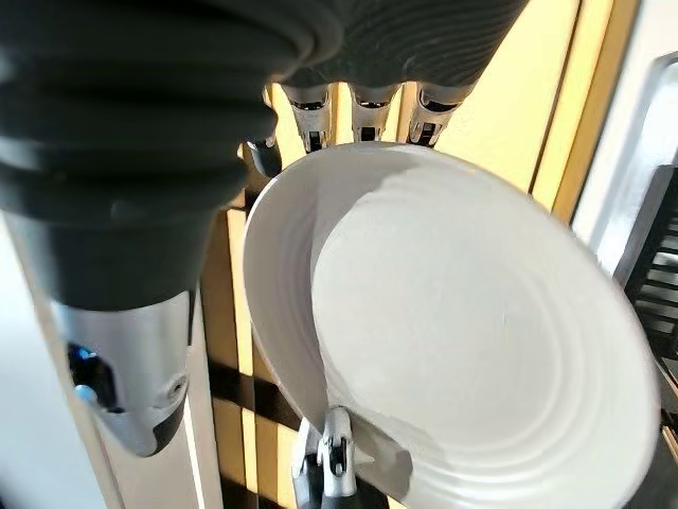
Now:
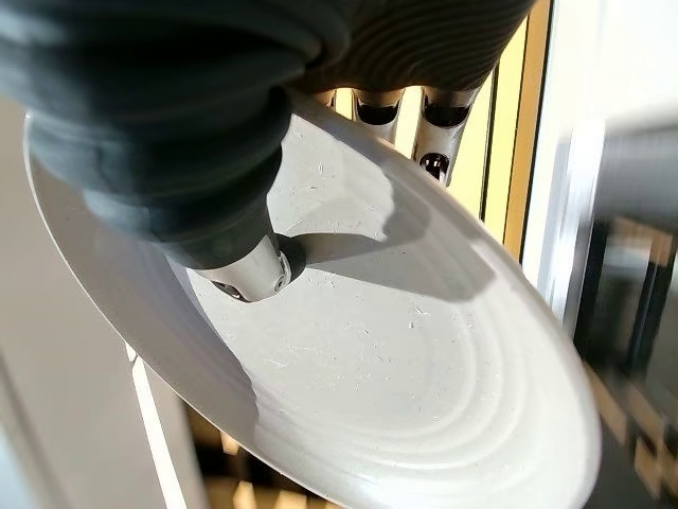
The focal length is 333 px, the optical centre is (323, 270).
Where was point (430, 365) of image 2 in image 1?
[491, 204]
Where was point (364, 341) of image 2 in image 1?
[408, 185]
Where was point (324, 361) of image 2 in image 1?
[352, 221]
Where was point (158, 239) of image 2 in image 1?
on the gripper
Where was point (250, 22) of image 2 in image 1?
on the gripper
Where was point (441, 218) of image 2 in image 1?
moved
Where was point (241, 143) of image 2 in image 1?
on the gripper
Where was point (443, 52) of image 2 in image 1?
on the gripper
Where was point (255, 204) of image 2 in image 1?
on the gripper
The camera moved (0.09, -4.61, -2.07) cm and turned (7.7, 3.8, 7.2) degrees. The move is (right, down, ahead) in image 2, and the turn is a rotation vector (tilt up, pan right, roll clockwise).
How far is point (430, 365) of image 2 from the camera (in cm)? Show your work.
Match in image 1: (491, 204)
Lens distortion: small
Without the rotation = (491, 204) rotated by (-7.7, -3.8, -7.2) degrees = (455, 233)
Parallax in y = 233 − 365 = -132 px
Pixels from centre = 233 − 270 = -37 px
Depth = (focal length × move down − pixels from centre × move ahead) / parallax = (333 × (-4.61) − (-37) × (-2.07)) / (-132) = (-1535.13 − 76.59) / (-132) = -1611.72 / (-132) = 12.2 cm
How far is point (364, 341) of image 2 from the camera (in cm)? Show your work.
Match in image 1: (408, 185)
Lens distortion: small
Without the rotation = (408, 185) rotated by (-7.7, -3.8, -7.2) degrees = (375, 224)
Parallax in y = 224 − 341 = -117 px
Pixels from centre = 224 − 270 = -46 px
Depth = (focal length × move down − pixels from centre × move ahead) / parallax = (333 × (-4.61) − (-46) × (-2.07)) / (-117) = (-1535.13 − 95.22) / (-117) = -1630.35 / (-117) = 13.9 cm
